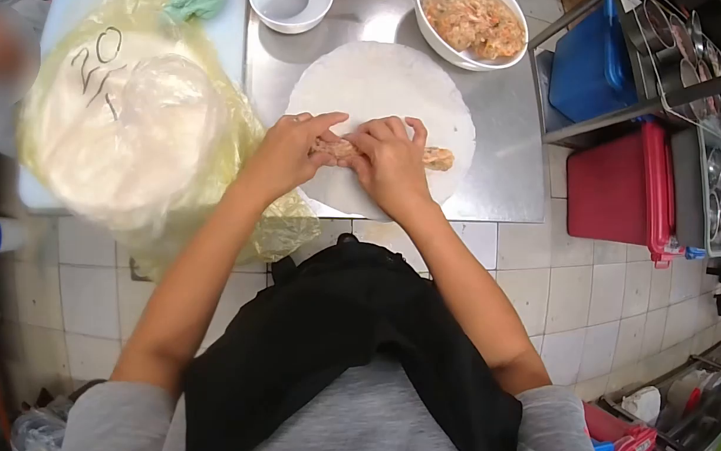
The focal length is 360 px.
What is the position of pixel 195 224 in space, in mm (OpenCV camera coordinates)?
(-189, -1, 386)

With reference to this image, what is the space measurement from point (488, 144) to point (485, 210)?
0.308 ft

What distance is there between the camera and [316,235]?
1.396 feet

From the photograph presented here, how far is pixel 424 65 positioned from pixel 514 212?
0.793ft

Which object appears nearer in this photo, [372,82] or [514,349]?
[514,349]

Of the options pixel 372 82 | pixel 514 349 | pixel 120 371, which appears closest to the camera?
pixel 120 371

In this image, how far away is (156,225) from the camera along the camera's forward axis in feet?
1.155

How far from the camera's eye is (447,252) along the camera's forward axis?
0.372 metres

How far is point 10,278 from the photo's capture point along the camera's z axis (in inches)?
39.58

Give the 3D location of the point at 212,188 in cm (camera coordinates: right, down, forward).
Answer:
(-16.9, -4.3, 38.9)

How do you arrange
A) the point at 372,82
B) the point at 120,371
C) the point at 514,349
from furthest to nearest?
1. the point at 372,82
2. the point at 514,349
3. the point at 120,371

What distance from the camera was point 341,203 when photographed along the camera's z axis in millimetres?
448

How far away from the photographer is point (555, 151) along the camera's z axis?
1455 millimetres

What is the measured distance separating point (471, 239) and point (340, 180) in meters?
1.089

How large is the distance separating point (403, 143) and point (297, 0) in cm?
24.3

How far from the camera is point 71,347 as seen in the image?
3.719 feet

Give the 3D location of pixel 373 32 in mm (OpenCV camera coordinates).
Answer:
(71, -654, 1117)

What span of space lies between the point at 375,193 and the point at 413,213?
0.048 m

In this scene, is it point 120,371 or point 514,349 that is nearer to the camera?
point 120,371

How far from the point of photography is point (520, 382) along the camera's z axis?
0.972 feet

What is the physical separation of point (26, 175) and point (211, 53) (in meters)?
0.317

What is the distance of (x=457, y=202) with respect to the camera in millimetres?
477
